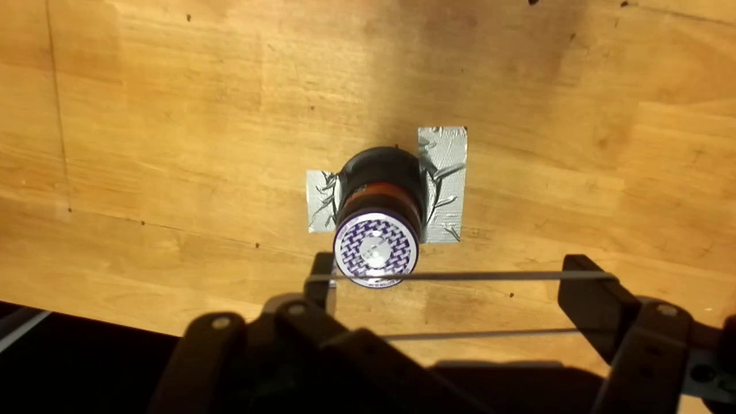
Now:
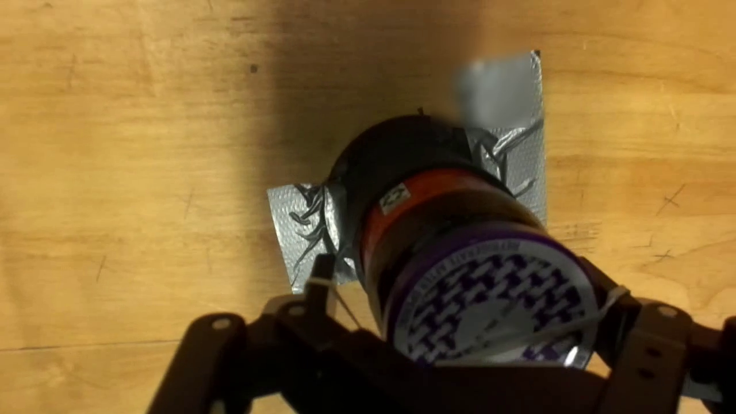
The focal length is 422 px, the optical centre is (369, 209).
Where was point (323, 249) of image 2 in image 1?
[330, 209]
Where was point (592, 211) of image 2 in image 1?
[489, 223]
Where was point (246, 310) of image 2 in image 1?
[281, 233]
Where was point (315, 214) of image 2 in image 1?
[329, 189]
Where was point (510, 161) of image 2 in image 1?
[443, 184]
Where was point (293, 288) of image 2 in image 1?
[309, 228]
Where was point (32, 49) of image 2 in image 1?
[207, 78]
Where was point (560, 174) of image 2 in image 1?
[472, 197]
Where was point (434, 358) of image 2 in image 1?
[350, 254]
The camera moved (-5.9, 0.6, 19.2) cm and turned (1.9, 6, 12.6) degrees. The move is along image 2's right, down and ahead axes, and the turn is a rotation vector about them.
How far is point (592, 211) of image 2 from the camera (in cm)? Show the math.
Match in image 1: (489, 223)
Lens distortion: small
Corrected for the turn = (489, 223) rotated by (-1.9, -6, -12.6) degrees = (445, 215)
Disparity in x = 445 - 592 = -147 px
Pixels from centre = 445 - 369 = 76 px
Depth = (focal length × move right - pixels from centre × move ahead) / disparity = (422 × (-5.9) - 76 × 19.2) / (-147) = (-2489.8 - 1459.2) / (-147) = -3949 / (-147) = 26.9 cm
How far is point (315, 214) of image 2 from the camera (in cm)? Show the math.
Match in image 1: (329, 189)
Lens distortion: small
Corrected for the turn = (329, 189) rotated by (-1.9, -6, -12.6) degrees = (282, 217)
Disparity in x = 282 - 315 = -33 px
Pixels from centre = 282 - 369 = -87 px
Depth = (focal length × move right - pixels from centre × move ahead) / disparity = (422 × (-5.9) - (-87) × 19.2) / (-33) = (-2489.8 - (-1670.4)) / (-33) = -819.4 / (-33) = 24.8 cm
